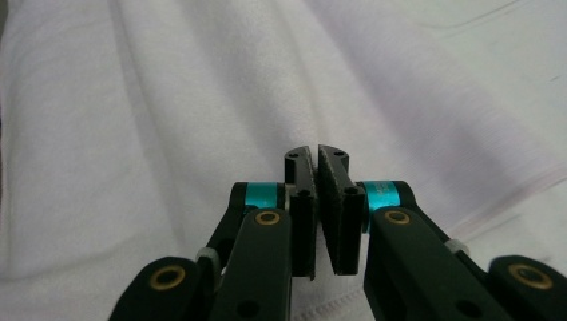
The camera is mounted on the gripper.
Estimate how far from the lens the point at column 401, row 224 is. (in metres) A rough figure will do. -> 0.07 m
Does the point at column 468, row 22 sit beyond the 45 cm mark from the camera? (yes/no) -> no
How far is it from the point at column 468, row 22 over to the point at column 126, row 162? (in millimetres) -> 236 mm
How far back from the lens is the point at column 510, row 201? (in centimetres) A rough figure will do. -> 14 cm
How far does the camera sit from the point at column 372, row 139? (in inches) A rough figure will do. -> 6 in
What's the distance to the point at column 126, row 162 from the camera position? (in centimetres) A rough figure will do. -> 18 cm
